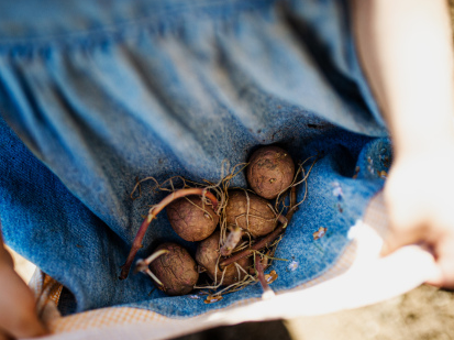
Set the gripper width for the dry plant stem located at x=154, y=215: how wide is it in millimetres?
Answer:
5
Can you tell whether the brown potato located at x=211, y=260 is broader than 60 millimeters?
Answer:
No.
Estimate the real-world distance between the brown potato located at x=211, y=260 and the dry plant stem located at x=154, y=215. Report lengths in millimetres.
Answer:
48
